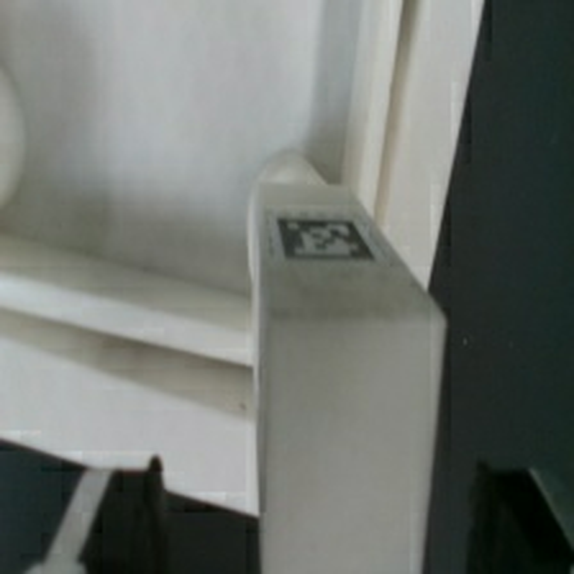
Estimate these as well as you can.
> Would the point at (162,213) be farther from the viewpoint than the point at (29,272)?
Yes
